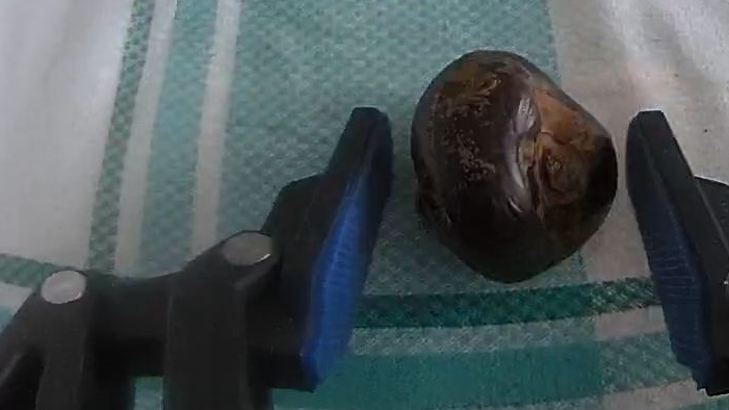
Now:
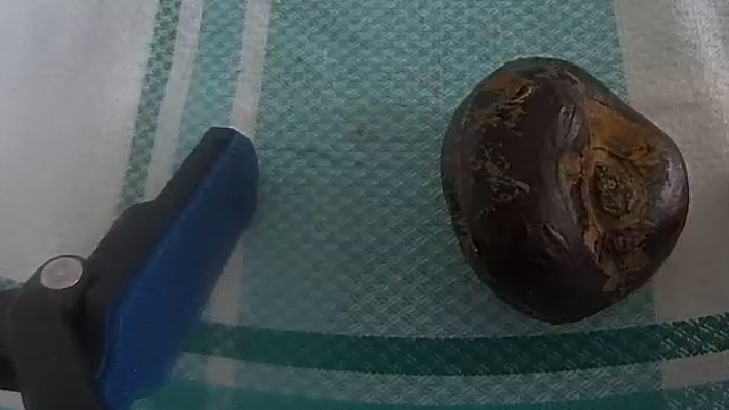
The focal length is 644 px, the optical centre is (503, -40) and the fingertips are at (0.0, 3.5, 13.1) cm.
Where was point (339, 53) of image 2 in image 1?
[305, 41]
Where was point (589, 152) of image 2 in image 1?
[539, 137]
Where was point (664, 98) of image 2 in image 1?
[592, 87]
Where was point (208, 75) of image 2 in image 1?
[183, 58]
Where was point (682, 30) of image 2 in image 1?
[609, 29]
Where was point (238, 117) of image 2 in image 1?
[212, 96]
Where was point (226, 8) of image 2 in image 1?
out of view
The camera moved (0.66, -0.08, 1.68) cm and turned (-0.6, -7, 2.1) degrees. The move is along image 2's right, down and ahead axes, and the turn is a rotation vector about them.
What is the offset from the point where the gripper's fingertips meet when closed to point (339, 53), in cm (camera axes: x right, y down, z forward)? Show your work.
Same point in image 1: (305, 41)
Lens distortion: small
Without the rotation = (305, 41) rotated by (0.6, 7, -2.1) degrees = (391, 37)
Disparity in x = 391 - 339 = 52 px
Pixels from centre = 391 - 503 = -112 px
Depth = (focal length · move right - pixels from centre · move ahead) / disparity = (644 · 0.66 - (-112) · 1.68) / 52 = (425.04 - (-188.16)) / 52 = 613.2 / 52 = 11.8 cm
Right of the camera = (x - centre x) · depth / focal length = (339 - 503) · 11.8 / 644 = -3.0 cm
Down from the camera = (y - centre y) · depth / focal length = (53 - (-40)) · 11.8 / 644 = 1.7 cm
Offset = (right, down, depth) - fingertips = (-3.0, 1.7, 11.8) - (0.0, 3.5, 13.1) = (-3.0, -1.8, -1.3) cm
Would the fingertips close on that exact spot? no
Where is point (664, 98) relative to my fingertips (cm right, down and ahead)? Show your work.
Same point in image 1: (592, 87)
Lens distortion: too large to triangulate
Depth by eye ≈ 11.9 cm
Right of the camera = (x - centre x) · depth / focal length = (664 - 503) · 11.9 / 644 = 3.0 cm
Down from the camera = (y - centre y) · depth / focal length = (98 - (-40)) · 11.9 / 644 = 2.6 cm
Offset = (right, down, depth) - fingertips = (3.0, 2.6, 11.9) - (0.0, 3.5, 13.1) = (3.0, -0.9, -1.2) cm
Would the fingertips close on that exact spot? maybe
